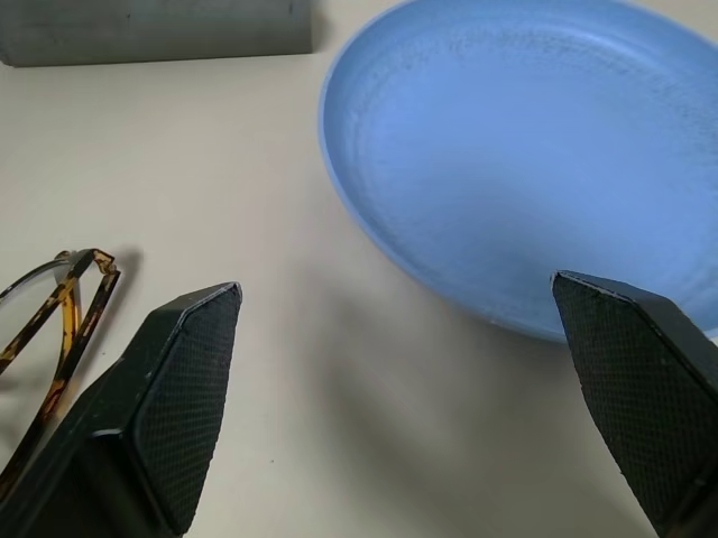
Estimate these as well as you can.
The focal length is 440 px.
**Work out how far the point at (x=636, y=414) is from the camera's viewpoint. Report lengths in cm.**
7.2 cm

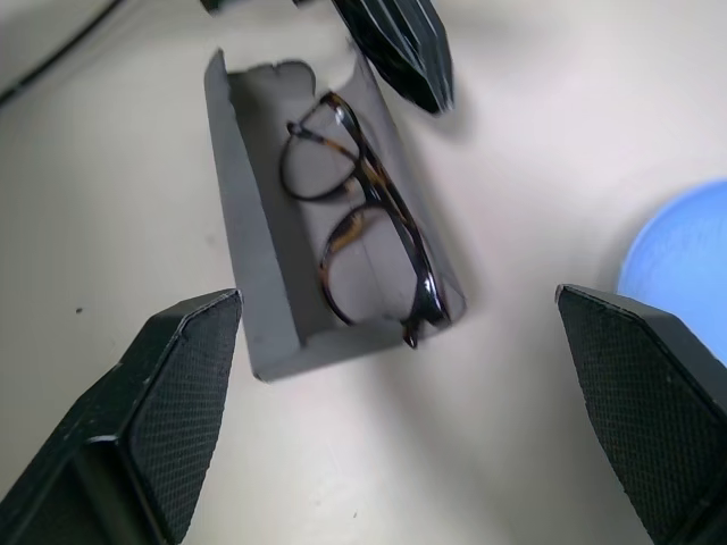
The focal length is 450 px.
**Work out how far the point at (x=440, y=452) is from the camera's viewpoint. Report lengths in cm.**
16.0 cm

